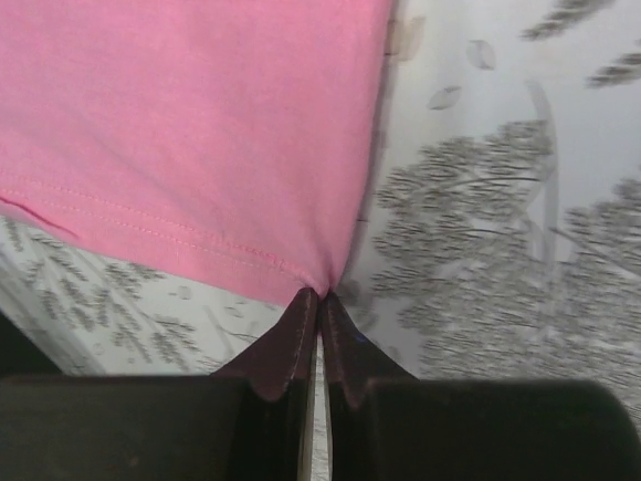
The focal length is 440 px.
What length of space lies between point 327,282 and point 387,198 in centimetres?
3.8

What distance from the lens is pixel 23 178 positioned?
0.513ft

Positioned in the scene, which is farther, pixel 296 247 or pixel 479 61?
pixel 296 247

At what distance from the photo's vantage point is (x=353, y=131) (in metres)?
0.113

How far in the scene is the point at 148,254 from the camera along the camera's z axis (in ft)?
0.528

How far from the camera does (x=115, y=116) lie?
5.17 inches

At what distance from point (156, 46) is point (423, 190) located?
0.082 meters

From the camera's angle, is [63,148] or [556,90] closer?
[556,90]

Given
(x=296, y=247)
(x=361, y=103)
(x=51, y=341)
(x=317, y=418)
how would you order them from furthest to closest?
(x=51, y=341) > (x=296, y=247) > (x=361, y=103) > (x=317, y=418)

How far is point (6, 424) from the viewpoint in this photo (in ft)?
0.102

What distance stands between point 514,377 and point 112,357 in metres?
0.181

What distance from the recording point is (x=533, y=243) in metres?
0.118

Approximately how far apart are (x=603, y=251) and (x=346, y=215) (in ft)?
0.231

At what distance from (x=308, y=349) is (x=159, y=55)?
87 mm

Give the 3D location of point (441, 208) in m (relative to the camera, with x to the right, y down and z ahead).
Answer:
(0.034, -0.009, 0.120)

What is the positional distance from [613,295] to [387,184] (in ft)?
0.235

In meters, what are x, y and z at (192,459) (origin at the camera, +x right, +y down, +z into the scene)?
(-0.009, 0.015, 0.030)

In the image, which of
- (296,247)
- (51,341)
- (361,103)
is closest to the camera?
(361,103)

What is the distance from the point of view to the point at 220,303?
0.167 m

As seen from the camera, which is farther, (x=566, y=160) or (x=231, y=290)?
(x=231, y=290)

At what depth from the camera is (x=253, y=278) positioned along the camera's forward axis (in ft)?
0.503

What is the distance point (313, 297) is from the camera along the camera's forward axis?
13.2 cm

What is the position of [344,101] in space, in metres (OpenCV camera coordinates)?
(0.006, -0.035, 0.110)
